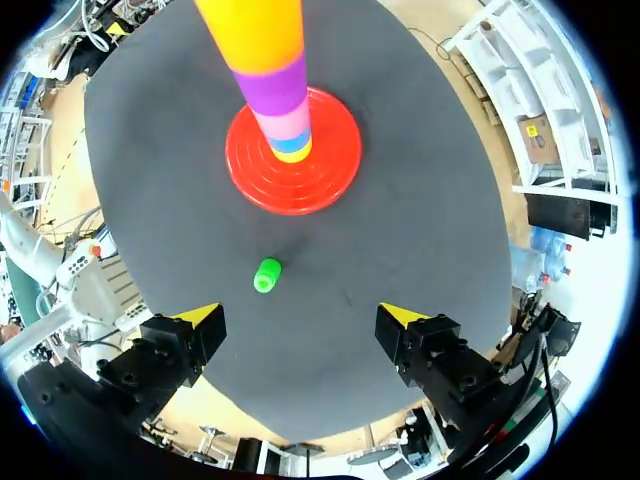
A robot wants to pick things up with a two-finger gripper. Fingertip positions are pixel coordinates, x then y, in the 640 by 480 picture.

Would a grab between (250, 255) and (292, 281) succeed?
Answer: Yes

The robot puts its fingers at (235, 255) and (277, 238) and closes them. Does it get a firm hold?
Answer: No

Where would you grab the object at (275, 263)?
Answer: [[253, 264], [284, 281]]

